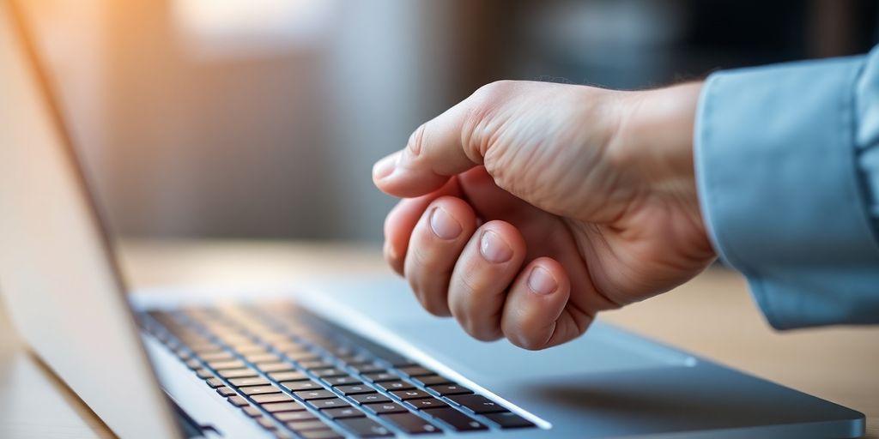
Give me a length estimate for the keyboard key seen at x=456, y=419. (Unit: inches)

0.7 in

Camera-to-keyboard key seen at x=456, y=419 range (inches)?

16.9 in

